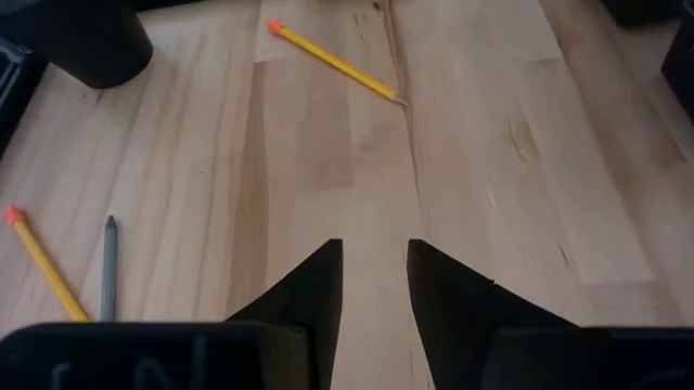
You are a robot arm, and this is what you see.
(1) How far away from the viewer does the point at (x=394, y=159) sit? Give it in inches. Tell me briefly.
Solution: From the viewpoint of this photo, the point at (x=394, y=159) is 10.8 in away.
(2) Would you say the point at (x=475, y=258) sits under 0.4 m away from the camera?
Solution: yes
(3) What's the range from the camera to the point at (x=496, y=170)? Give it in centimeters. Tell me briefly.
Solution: The camera is separated from the point at (x=496, y=170) by 25.8 cm.
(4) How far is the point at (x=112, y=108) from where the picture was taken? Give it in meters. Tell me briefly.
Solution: Looking through the camera, the point at (x=112, y=108) is about 0.346 m away.
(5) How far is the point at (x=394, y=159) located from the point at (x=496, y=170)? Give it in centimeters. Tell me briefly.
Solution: As the crow flies, the point at (x=394, y=159) to the point at (x=496, y=170) is 7.6 cm.
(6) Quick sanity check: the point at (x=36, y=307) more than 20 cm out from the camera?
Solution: yes
